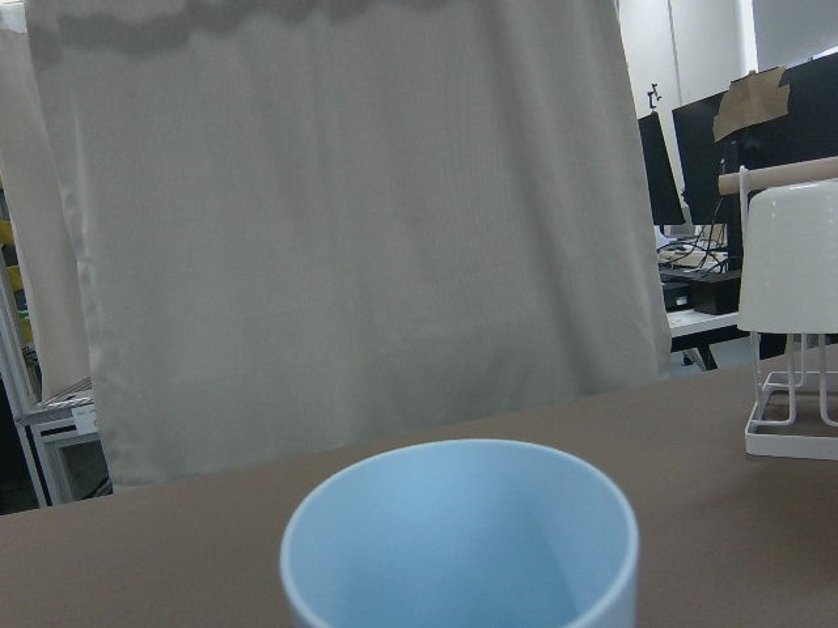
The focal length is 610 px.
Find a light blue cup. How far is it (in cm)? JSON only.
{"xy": [449, 533], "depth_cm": 17.4}
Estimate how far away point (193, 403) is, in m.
1.070
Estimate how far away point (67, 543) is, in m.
0.434
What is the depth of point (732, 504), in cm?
33.4
